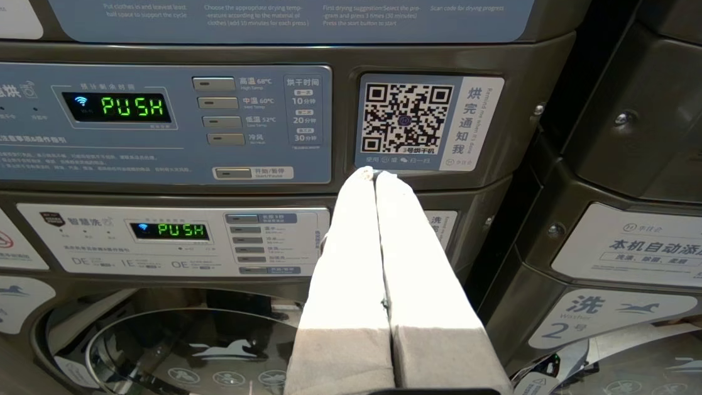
Operator: Give me the range from the camera to pixel (484,282). Measure in cm. Roughly is fine.
Robot: 56 cm from the camera.
Operator: does the camera sit more than 20 cm from pixel (571,195)
Robot: yes
Operator: how about pixel (545,343), is it farther than 43 cm from the camera
Robot: yes
Operator: Can you see whether pixel (548,229) or pixel (73,195) is farther from the camera?
Robot: Looks like pixel (548,229).
Operator: distance camera pixel (464,60)
Measure in cm. Roughly is fine.
Robot: Approximately 28 cm.
Operator: the camera and pixel (209,102) less than 60 cm apart?
Robot: yes
Operator: How far do you reckon pixel (209,102) is from pixel (571,195)? Measure in cm. Roughly is fine.
Robot: Roughly 33 cm.
